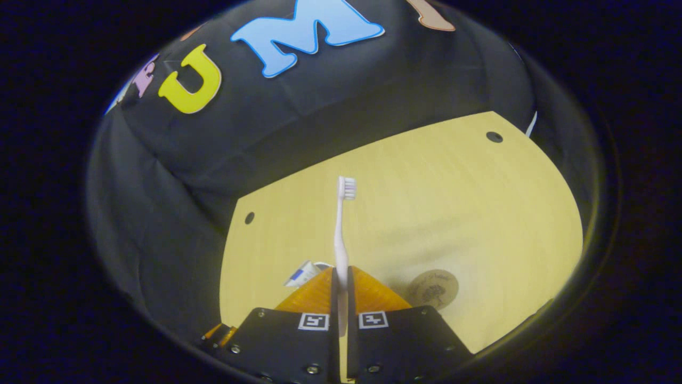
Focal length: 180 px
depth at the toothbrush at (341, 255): 14.5cm
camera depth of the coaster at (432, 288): 23.2cm
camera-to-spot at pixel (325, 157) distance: 59.6cm
